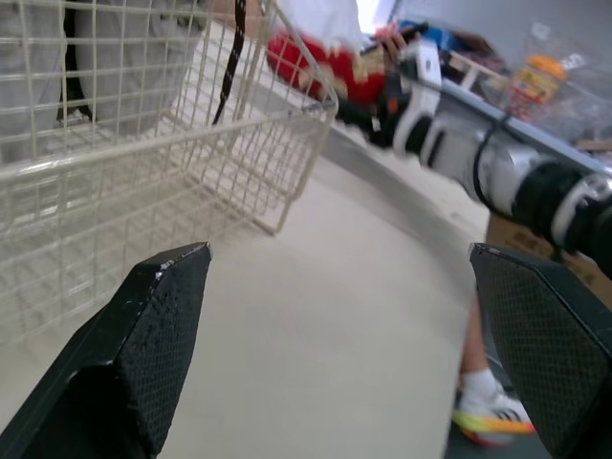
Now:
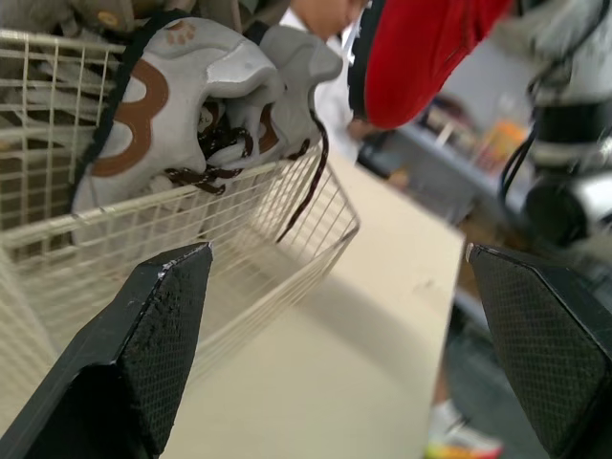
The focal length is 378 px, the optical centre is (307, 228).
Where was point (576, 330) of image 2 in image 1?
on the gripper
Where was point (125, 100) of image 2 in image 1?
out of view
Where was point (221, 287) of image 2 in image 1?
[160, 211]
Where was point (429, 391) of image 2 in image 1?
[459, 339]
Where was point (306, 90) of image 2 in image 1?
out of view
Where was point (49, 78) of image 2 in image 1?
out of view
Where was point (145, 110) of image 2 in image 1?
out of view
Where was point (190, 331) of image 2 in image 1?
on the gripper
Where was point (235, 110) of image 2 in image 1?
out of view
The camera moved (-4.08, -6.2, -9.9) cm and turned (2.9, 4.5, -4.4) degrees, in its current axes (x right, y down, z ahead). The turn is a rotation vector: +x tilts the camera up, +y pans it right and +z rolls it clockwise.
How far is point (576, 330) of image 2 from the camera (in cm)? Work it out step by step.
In image 1: it moves with the camera, so can't triangulate
Depth ≈ 6.2 cm
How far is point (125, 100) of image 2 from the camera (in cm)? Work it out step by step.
In image 1: out of view, so can't triangulate
Depth ≈ 18.5 cm
